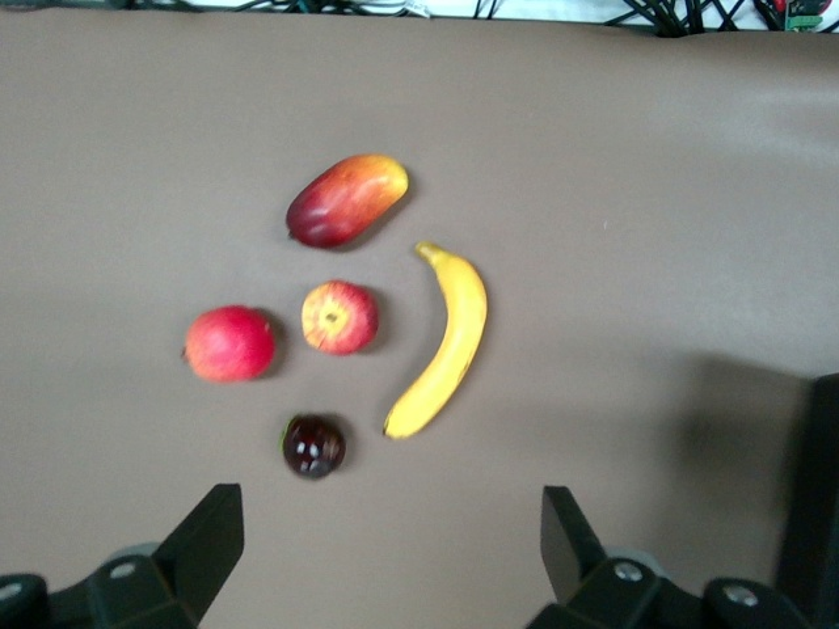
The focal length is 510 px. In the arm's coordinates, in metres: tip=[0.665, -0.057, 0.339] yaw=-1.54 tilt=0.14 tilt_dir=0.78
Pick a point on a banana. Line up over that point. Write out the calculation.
Banana: pixel (445, 341)
Where the gripper would land: (445, 391)
Error right in the picture ≈ 0.000 m
Error up in the picture ≈ 0.046 m
Picture right, in the arm's axes = (cos(yaw), sin(yaw)) = (cos(-1.54), sin(-1.54)) = (0.031, -1.000)
Picture up, in the arm's axes = (-sin(yaw), cos(yaw)) = (1.000, 0.031)
Move = error right × picture right + error up × picture up = 0.000 × (0.031, -1.000) + 0.046 × (1.000, 0.031) = (0.046, 0.001) m
Target = tip + move = (0.665, -0.057) + (0.046, 0.001) = (0.711, -0.056) m
Distance to move = √(0.046² + 0.001²) = 0.046 m
Already lined up (within 0.02 m)? 0.046 ≥ 0.02, so no
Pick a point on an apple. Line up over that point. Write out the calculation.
Apple: pixel (338, 319)
Where the gripper would land: (445, 391)
Error right in the picture ≈ -0.091 m
Error up in the picture ≈ 0.068 m
Picture right, in the arm's axes = (cos(yaw), sin(yaw)) = (cos(-1.54), sin(-1.54)) = (0.031, -1.000)
Picture up, in the arm's axes = (-sin(yaw), cos(yaw)) = (1.000, 0.031)
Move = error right × picture right + error up × picture up = -0.091 × (0.031, -1.000) + 0.068 × (1.000, 0.031) = (0.065, 0.093) m
Target = tip + move = (0.665, -0.057) + (0.065, 0.093) = (0.730, 0.036) m
Distance to move = √(0.065² + 0.093²) = 0.113 m
Already lined up (within 0.02 m)? 0.113 ≥ 0.02, so no
